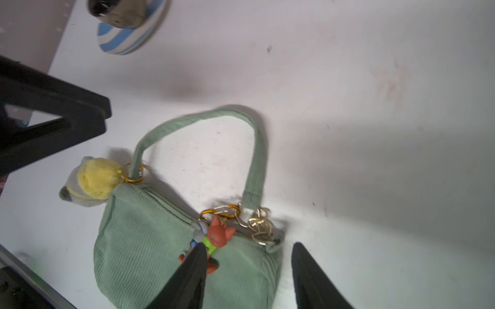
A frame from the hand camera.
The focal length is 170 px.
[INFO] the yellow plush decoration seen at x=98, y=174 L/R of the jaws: left
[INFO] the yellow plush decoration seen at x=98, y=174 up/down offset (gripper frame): down: 0.051m
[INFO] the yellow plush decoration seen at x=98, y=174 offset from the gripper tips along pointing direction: 0.148m
